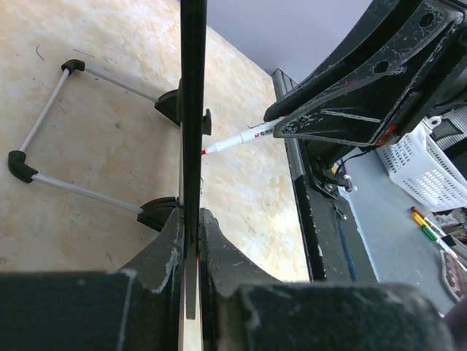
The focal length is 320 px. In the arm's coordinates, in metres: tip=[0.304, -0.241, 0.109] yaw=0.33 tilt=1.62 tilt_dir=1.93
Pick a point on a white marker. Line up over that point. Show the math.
White marker: at (260, 131)
Going straight down, the gripper lands at: (113, 293)
Gap right in the image ~ 0.061 m
Gap up in the image ~ 0.102 m
Image right, in the arm's axes = (cos(yaw), sin(yaw)) = (cos(0.33), sin(0.33)) = (0.946, 0.324)
Image up, in the arm's axes = (-sin(yaw), cos(yaw)) = (-0.324, 0.946)
Move = gap right * image right + gap up * image up = 0.061 * (0.946, 0.324) + 0.102 * (-0.324, 0.946) = (0.025, 0.116) m
Target = tip + move = (0.304, -0.241) + (0.025, 0.116) = (0.329, -0.125) m
Distance to move = sqrt(0.025**2 + 0.116**2) = 0.119 m
Lined up before moving (within 0.02 m)? 0.119 >= 0.02, so no
